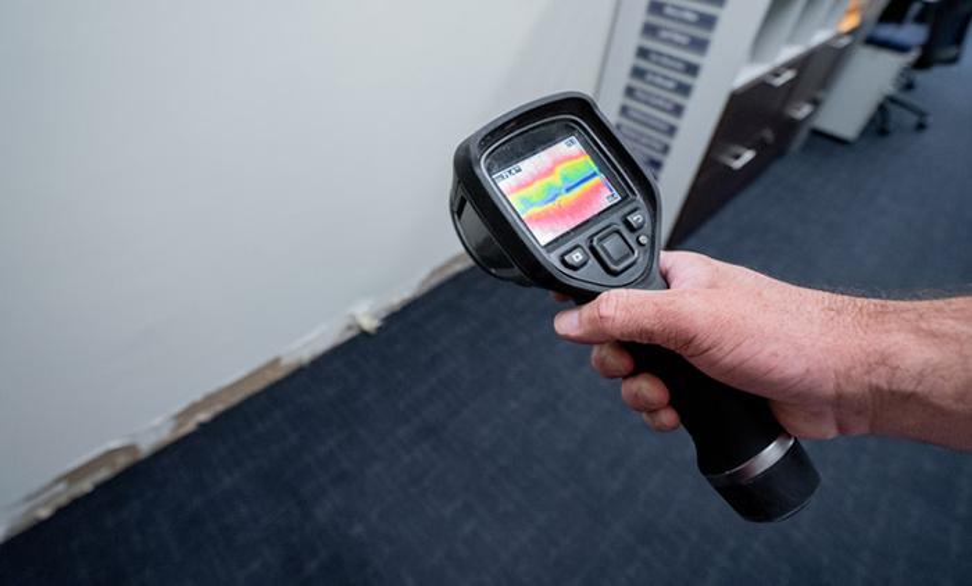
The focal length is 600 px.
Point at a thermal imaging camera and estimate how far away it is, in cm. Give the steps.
Location: (596, 247)
Edges: (492, 122), (796, 510)
Size in pixels = √((796 − 492)² + (510 − 122)²) = 493 px
Real size ≈ 23.0 cm
Depth = focal length × real size ÷ size in pixels = 600 × 23.0 ÷ 493 = 28.0 cm
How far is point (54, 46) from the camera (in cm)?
28.3
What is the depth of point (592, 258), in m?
0.286
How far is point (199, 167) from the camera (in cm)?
36.7
